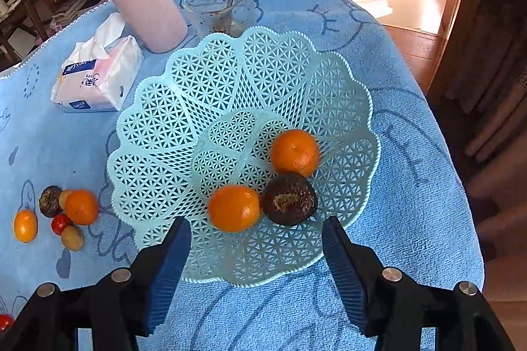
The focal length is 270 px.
Question: Placing cropped thumbnails of the dark brown fruit near [290, 200] and the red tomato near [61, 222] side by side in their original left-to-right order, which would be at the left end, the dark brown fruit near [290, 200] or the red tomato near [61, 222]?
Answer: The red tomato

Question: Leave the leftmost of the two items and take the other. Which one gets taken, the dark brown fruit near [290, 200] or the red tomato near [61, 222]?
Answer: The dark brown fruit

